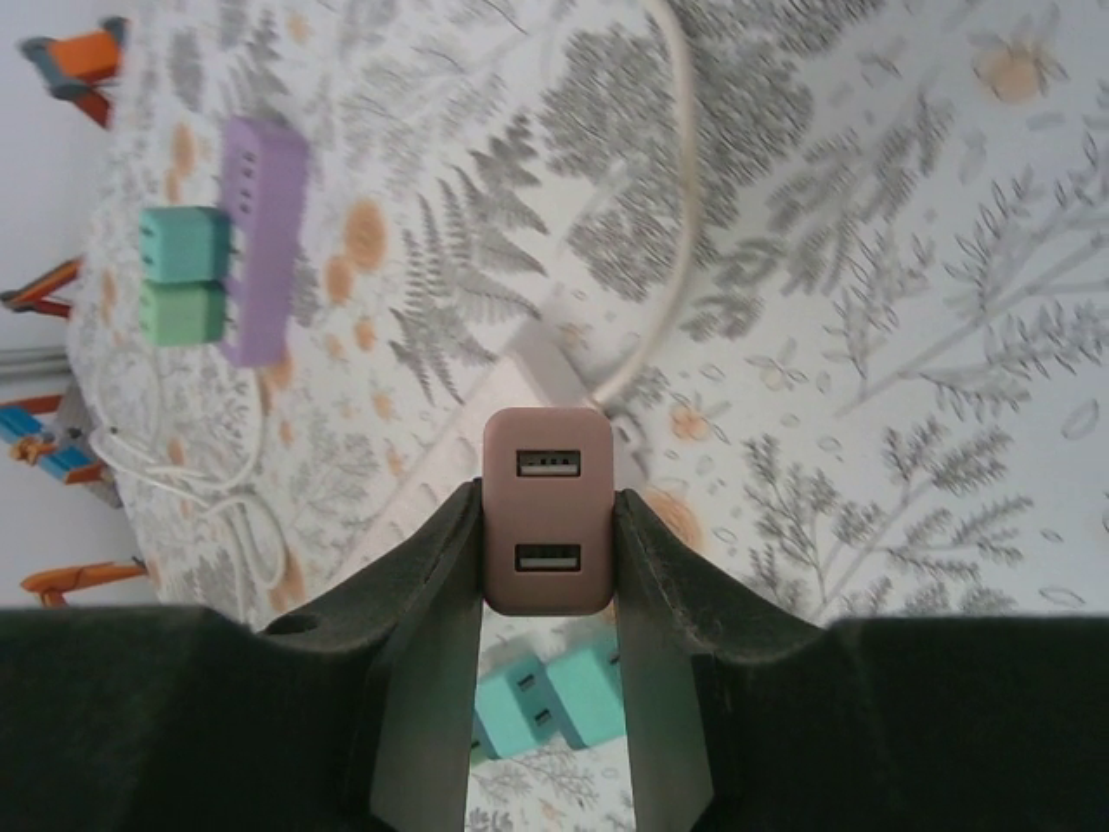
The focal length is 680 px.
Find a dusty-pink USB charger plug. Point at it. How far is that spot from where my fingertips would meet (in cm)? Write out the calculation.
Where the fingertips would meet: at (549, 501), depth: about 14.9 cm
Dusty-pink USB charger plug: at (548, 512), depth: about 12.7 cm
Ahead = object depth - fingertip depth = 12.7 - 14.9 = -2.2 cm
Right of the fingertips: about 0.0 cm
Down from the fingertips: about -0.1 cm
Total distance = sqrt(ahead^2 + right^2 + down^2) = sqrt((-2.2)^2 + 0.0^2 + (-0.1)^2) = 2.2 cm
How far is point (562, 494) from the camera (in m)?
0.129
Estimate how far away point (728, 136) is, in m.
0.233
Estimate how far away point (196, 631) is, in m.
0.035
